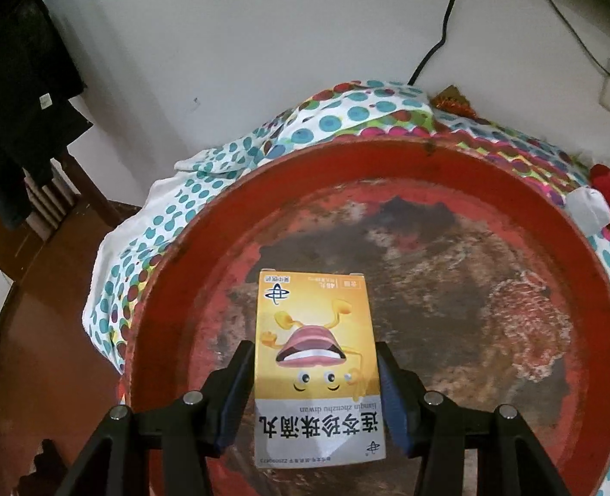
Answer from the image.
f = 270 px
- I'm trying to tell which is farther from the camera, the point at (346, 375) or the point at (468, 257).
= point at (468, 257)
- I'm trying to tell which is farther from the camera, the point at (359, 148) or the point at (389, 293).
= point at (359, 148)
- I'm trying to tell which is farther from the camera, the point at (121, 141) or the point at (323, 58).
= point at (121, 141)
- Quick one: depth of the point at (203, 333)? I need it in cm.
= 15.8
